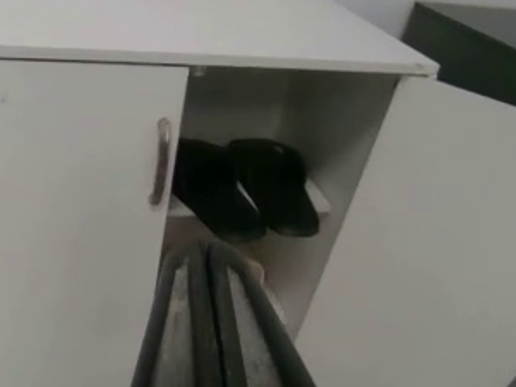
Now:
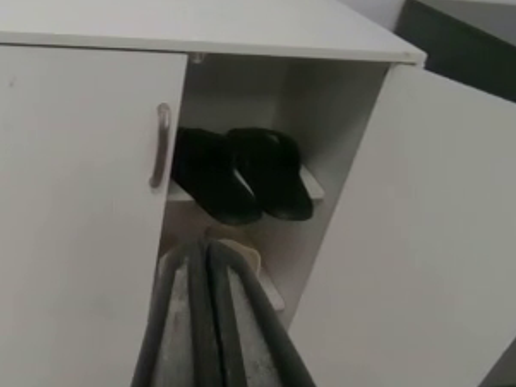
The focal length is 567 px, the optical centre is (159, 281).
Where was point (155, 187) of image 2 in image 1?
[155, 204]
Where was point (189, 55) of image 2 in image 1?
[190, 68]
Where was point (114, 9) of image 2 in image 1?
[111, 19]
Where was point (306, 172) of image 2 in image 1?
[311, 185]
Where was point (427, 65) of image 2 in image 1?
[440, 76]
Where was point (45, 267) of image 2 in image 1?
[40, 287]
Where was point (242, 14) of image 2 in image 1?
[246, 23]
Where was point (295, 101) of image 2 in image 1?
[300, 111]
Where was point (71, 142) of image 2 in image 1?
[66, 159]
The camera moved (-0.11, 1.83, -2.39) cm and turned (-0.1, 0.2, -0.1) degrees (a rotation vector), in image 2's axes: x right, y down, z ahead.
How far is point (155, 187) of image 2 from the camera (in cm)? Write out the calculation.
In image 1: (155, 204)
Lens distortion: small
Without the rotation = (155, 204) rotated by (0.1, -0.2, 0.1) degrees = (153, 203)
Shift in y = 203 − 187 = 16 px
Pixels from centre = 203 − 281 = -78 px
Depth = (focal length × move down − pixels from centre × move ahead) ÷ shift = (567 × 1.83 − (-78) × (-2.39)) ÷ 16 = (1037.61 − 186.42) ÷ 16 = 851.19 ÷ 16 = 53.2 cm
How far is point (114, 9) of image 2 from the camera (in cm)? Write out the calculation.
In image 1: (111, 19)
Lens distortion: small
Without the rotation = (111, 19) rotated by (0.1, -0.2, 0.1) degrees = (109, 18)
Shift in y = 18 − 9 = 9 px, too small to triangulate
Depth ≈ 49.1 cm
